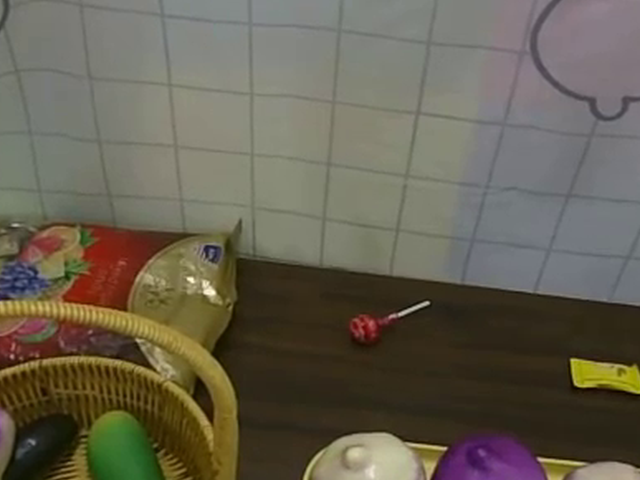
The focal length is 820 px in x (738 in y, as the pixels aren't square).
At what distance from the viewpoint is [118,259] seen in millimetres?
756

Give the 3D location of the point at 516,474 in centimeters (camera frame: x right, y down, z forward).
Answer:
(13.4, 17.6, 55.8)

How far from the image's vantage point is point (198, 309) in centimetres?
73.5

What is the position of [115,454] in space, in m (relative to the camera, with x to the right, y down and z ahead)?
(-0.140, 0.163, 0.576)

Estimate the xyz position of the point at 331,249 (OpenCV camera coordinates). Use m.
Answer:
(0.011, 0.011, 0.805)

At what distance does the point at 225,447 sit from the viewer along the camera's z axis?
502 millimetres

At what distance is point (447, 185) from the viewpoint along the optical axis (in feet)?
2.355

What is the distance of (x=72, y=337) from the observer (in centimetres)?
67.7

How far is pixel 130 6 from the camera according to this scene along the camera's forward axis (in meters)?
0.643

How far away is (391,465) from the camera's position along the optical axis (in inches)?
22.32

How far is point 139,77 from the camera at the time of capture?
2.283ft

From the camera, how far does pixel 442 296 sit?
78.3 cm
